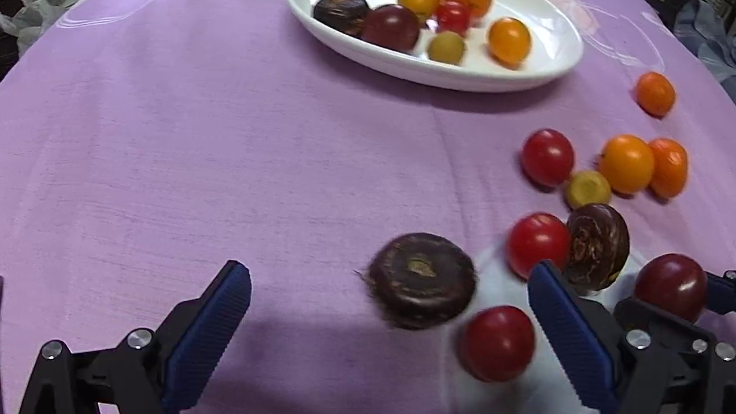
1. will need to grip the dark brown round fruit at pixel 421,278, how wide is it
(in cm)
About 3.9 cm
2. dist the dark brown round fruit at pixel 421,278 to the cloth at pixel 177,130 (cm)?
About 15.8 cm
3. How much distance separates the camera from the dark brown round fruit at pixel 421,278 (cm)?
About 12.6 cm
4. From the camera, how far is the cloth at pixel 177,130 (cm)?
About 17.9 cm
